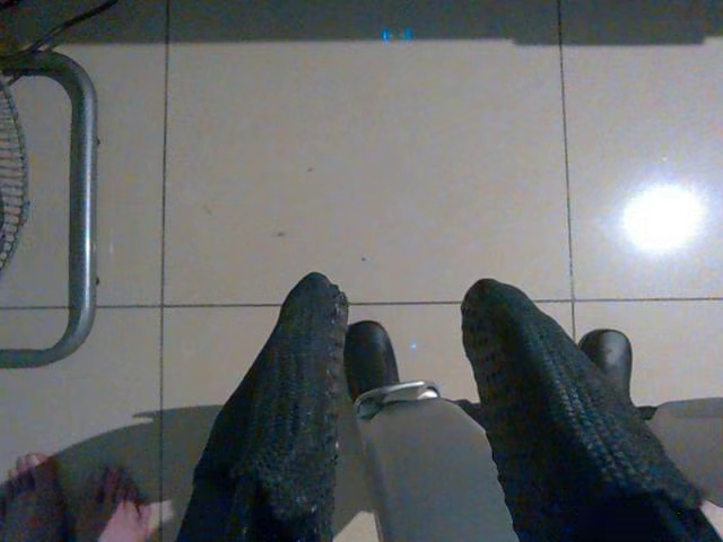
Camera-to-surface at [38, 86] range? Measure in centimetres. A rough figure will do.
approximately 62 cm

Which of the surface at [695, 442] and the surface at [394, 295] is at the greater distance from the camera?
the surface at [394, 295]

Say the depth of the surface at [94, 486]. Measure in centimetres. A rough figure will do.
approximately 59 cm

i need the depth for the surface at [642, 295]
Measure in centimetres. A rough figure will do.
approximately 63 cm

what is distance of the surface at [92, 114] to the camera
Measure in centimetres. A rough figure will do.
approximately 62 cm

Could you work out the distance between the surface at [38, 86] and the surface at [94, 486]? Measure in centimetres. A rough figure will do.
approximately 54 cm

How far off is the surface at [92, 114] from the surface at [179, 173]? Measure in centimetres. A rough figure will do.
approximately 14 cm

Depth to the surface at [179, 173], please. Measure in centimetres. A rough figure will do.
approximately 63 cm

